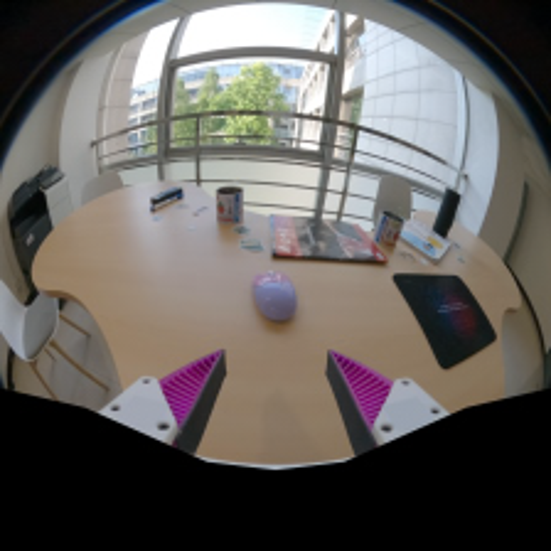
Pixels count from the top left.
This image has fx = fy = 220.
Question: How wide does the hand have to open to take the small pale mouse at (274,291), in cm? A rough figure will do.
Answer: Somewhere near 6 centimeters.

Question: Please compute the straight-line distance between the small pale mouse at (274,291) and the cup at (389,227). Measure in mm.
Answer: Estimated: 383 millimeters.

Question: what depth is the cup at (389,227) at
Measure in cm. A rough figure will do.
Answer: Roughly 50 centimeters.

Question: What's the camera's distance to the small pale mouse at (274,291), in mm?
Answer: It's 312 millimeters away.

